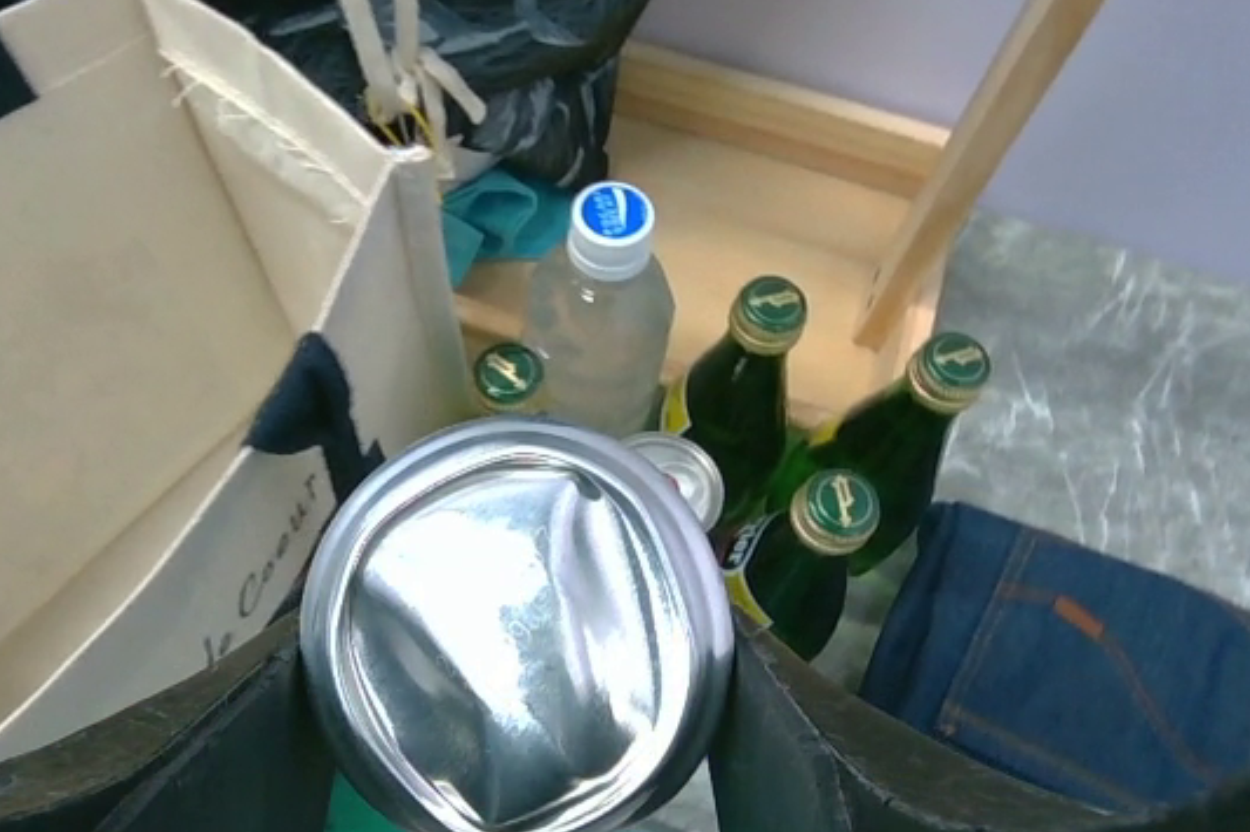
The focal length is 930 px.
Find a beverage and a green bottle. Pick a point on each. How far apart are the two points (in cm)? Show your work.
Beverage: pixel (596, 298), depth ≈ 35.6 cm
Green bottle: pixel (789, 556), depth ≈ 35.0 cm
Gap across the image ≈ 12.3 cm
Depth gap = 35.6 - 35.0 = 0.6 cm
Total distance = √(gap across the image² + depth gap²) = √(12.3² + 0.6²) = 12.3 cm
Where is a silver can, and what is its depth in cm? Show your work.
Position in the image: (519, 638)
Opposite edges: (315, 706), (715, 572)
Apparent size = √((715 - 315)² + (706 - 572)²) = 422 px
Physical size ≈ 5.2 cm
Distance from the camera = focal length × physical size / apparent size = 930 × 5.2 / 422 = 11.5 cm
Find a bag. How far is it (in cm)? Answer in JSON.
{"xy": [59, 270], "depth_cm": 36.8}
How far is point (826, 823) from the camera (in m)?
0.08
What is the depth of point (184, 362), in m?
0.45
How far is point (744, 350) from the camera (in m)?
0.36
